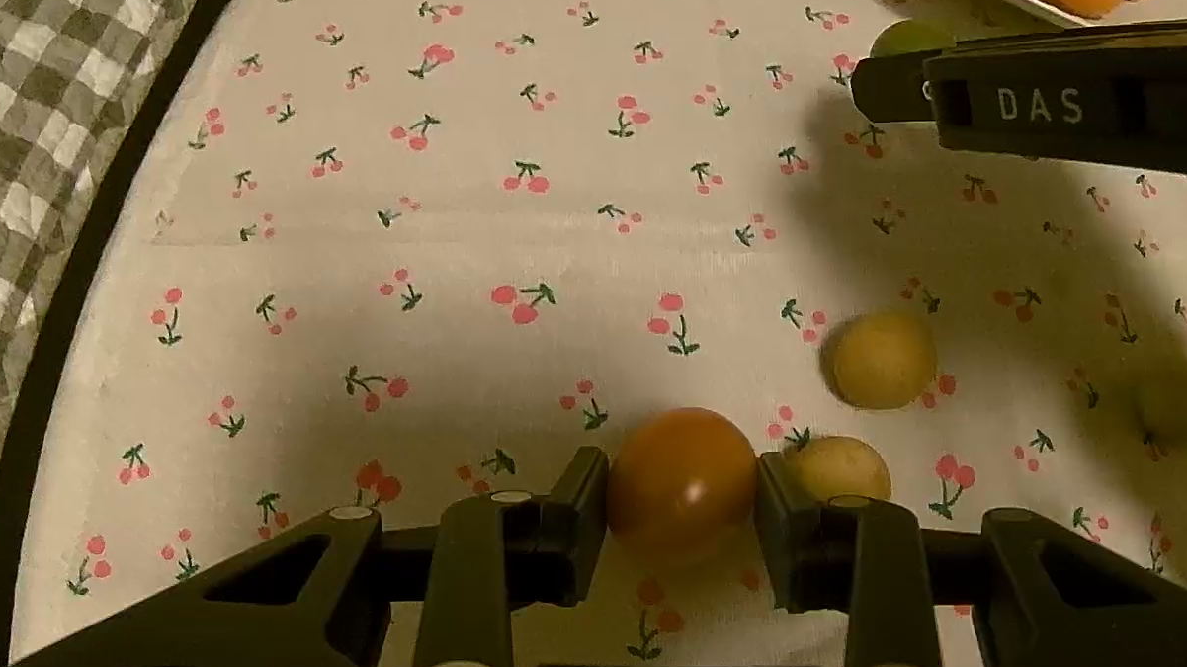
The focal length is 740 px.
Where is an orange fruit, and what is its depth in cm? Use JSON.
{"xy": [682, 484], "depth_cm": 13.7}
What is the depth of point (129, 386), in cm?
17.0
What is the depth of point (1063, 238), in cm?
23.2
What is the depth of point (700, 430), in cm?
14.5
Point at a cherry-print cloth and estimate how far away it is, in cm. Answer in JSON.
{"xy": [504, 97], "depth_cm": 23.6}
